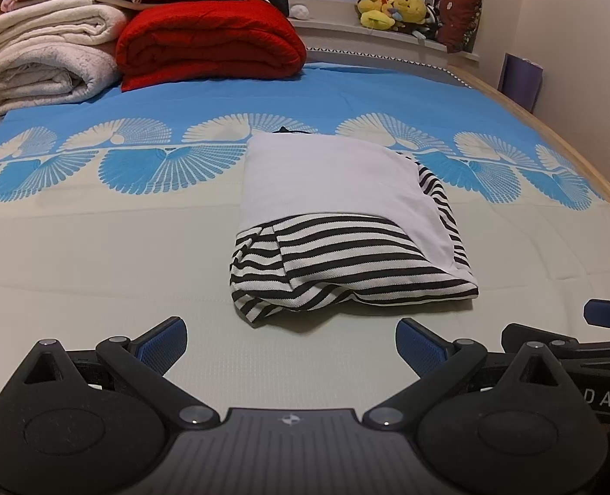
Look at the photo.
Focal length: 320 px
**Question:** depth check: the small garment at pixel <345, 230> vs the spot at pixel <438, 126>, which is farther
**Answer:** The spot at pixel <438, 126>.

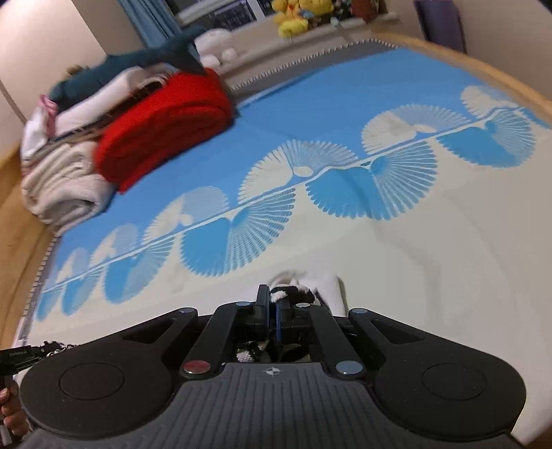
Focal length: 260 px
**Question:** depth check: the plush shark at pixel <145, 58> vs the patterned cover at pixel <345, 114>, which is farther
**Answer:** The plush shark.

